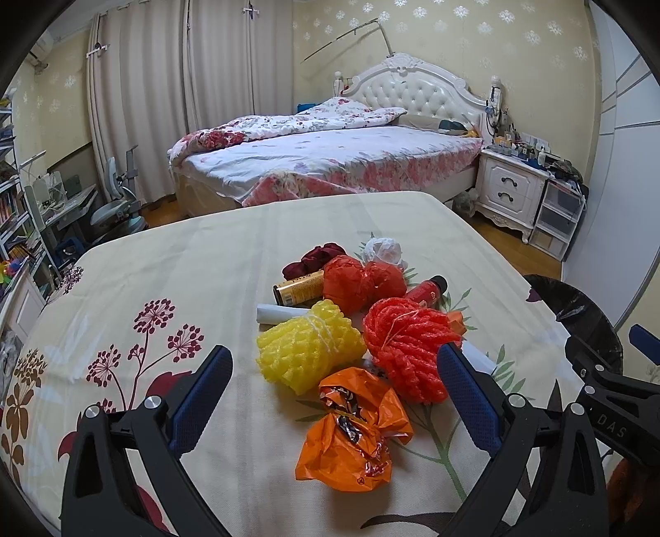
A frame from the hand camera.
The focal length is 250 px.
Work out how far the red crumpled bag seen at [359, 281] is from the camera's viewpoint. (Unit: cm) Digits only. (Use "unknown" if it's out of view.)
20.4

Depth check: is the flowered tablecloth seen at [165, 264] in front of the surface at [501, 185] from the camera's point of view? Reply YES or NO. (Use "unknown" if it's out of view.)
YES

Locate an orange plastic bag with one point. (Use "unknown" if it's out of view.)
[355, 434]

